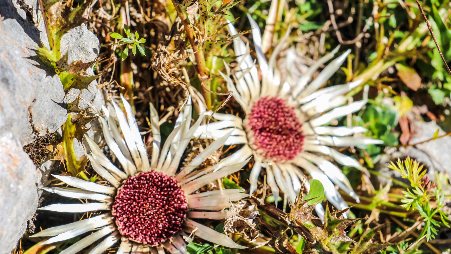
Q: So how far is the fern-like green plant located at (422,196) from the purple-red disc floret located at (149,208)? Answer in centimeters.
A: 11.8 cm
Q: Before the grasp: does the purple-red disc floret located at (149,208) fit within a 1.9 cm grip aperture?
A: Nope
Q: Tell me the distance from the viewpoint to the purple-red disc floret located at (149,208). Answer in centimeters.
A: 19.2 cm
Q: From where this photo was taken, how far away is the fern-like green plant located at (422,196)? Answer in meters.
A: 0.184 m
